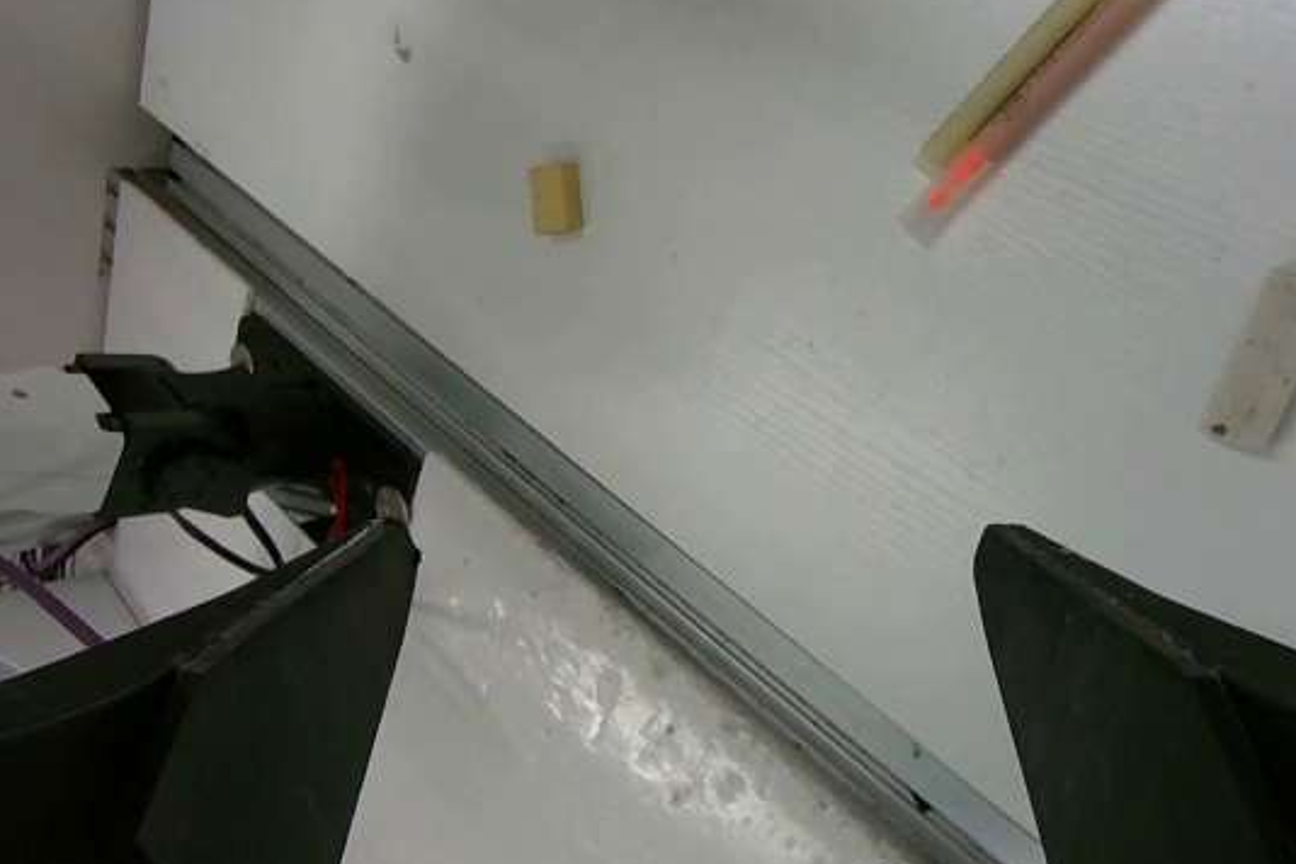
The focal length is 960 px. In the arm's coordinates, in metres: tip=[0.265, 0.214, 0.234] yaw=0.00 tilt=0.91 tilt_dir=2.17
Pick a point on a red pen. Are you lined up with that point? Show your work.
Red pen: at (1069, 76)
Going straight down, the gripper lands at: (1084, 387)
Offset right in the image ≈ -0.007 m
Offset up in the image ≈ 0.104 m
Image right, in the arm's axes = (cos(yaw), sin(yaw)) = (cos(0.00), sin(0.00)) = (1.000, 0.000)
Image up, in the arm's axes = (-sin(yaw), cos(yaw)) = (0.000, 1.000)
Move = offset right × image right + offset up × image up = -0.007 × (1.000, 0.000) + 0.104 × (0.000, 1.000) = (-0.007, 0.104) m
Target = tip + move = (0.265, 0.214) + (-0.007, 0.104) = (0.258, 0.318) m
Length of the move = √((-0.007)² + 0.104²) = 0.104 m
Lined up (within 0.02 m)? 0.104 ≥ 0.02, so no
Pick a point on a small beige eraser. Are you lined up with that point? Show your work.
Small beige eraser: at (554, 200)
Going straight down, the gripper lands at: (1084, 387)
Offset right in the image ≈ -0.240 m
Offset up in the image ≈ 0.075 m
Image right, in the arm's axes = (cos(yaw), sin(yaw)) = (cos(0.00), sin(0.00)) = (1.000, 0.000)
Image up, in the arm's axes = (-sin(yaw), cos(yaw)) = (0.000, 1.000)
Move = offset right × image right + offset up × image up = -0.240 × (1.000, 0.000) + 0.075 × (0.000, 1.000) = (-0.240, 0.075) m
Target = tip + move = (0.265, 0.214) + (-0.240, 0.075) = (0.025, 0.289) m
Length of the move = √((-0.240)² + 0.075²) = 0.251 m
Lined up (within 0.02 m)? 0.251 ≥ 0.02, so no
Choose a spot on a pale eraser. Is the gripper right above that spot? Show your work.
Pale eraser: at (1275, 357)
Going straight down, the gripper lands at: (1084, 387)
Offset right in the image ≈ 0.058 m
Offset up in the image ≈ 0.014 m
Image right, in the arm's axes = (cos(yaw), sin(yaw)) = (cos(0.00), sin(0.00)) = (1.000, 0.000)
Image up, in the arm's axes = (-sin(yaw), cos(yaw)) = (0.000, 1.000)
Move = offset right × image right + offset up × image up = 0.058 × (1.000, 0.000) + 0.014 × (0.000, 1.000) = (0.058, 0.014) m
Target = tip + move = (0.265, 0.214) + (0.058, 0.014) = (0.323, 0.228) m
Length of the move = √(0.058² + 0.014²) = 0.060 m
Lined up (within 0.02 m)? 0.060 ≥ 0.02, so no
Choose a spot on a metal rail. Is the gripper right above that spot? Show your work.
Metal rail: at (649, 571)
Going straight down, the gripper lands at: (1084, 387)
Offset right in the image ≈ -0.207 m
Offset up in the image ≈ -0.108 m
Image right, in the arm's axes = (cos(yaw), sin(yaw)) = (cos(0.00), sin(0.00)) = (1.000, 0.000)
Image up, in the arm's axes = (-sin(yaw), cos(yaw)) = (0.000, 1.000)
Move = offset right × image right + offset up × image up = -0.207 × (1.000, 0.000) + (-0.108) × (0.000, 1.000) = (-0.207, -0.108) m
Target = tip + move = (0.265, 0.214) + (-0.207, -0.108) = (0.058, 0.106) m
Length of the move = √((-0.207)² + (-0.108)²) = 0.233 m
Lined up (within 0.02 m)? 0.233 ≥ 0.02, so no
